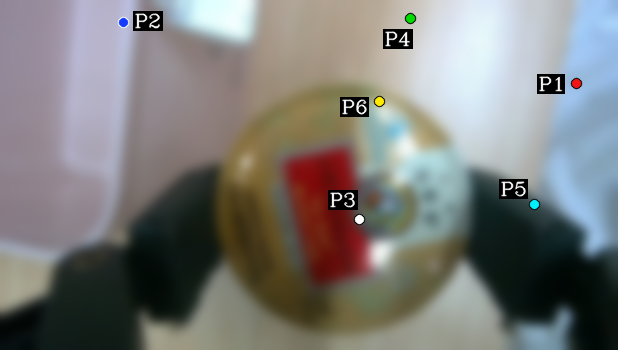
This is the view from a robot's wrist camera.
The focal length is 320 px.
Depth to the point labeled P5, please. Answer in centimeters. ~7.4 centimeters
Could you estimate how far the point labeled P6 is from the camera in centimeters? ~8.1 centimeters
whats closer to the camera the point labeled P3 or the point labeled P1 The point labeled P3
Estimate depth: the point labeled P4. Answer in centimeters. ~20.7 centimeters
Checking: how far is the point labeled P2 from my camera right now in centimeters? ~23.3 centimeters
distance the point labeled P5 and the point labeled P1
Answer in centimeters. ~23.1 centimeters
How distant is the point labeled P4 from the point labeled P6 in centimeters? ~15.9 centimeters
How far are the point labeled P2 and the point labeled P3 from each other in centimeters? ~24.6 centimeters
